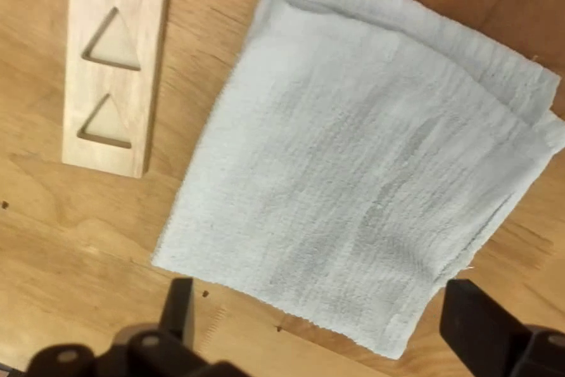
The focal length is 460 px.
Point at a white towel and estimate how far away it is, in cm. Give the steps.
Pixel: (384, 134)
Edges: (216, 102), (497, 227)
Size in pixels = √((497 - 216)² + (227 - 102)²) = 308 px
Actual size ≈ 20.1 cm
Distance = focal length × actual size / size in pixels = 460 × 20.1 / 308 = 30.0 cm
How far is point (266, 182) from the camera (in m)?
0.305
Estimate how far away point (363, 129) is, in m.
0.286
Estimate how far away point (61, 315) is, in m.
0.374
